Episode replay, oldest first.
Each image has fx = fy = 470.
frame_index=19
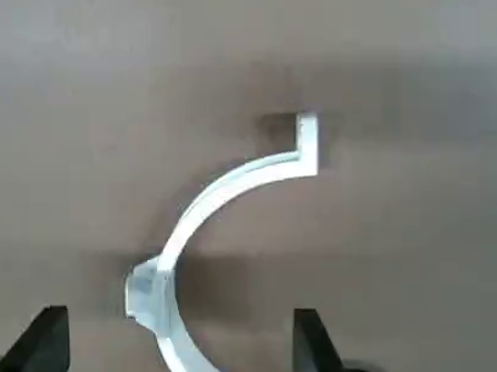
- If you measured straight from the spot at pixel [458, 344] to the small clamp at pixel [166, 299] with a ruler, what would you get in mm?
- around 122 mm
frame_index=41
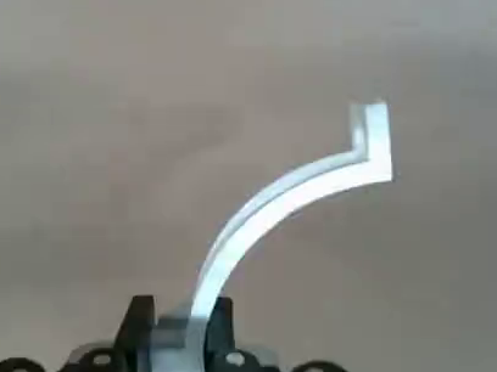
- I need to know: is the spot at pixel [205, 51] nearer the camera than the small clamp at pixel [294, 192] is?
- nope
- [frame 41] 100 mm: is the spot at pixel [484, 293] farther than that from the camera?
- yep
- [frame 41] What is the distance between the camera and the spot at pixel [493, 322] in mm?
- around 304 mm
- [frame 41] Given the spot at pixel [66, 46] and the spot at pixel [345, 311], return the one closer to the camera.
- the spot at pixel [66, 46]
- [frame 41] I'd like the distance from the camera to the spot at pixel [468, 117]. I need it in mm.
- around 264 mm
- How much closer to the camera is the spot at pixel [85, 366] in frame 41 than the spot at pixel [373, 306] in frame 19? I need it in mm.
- 95 mm
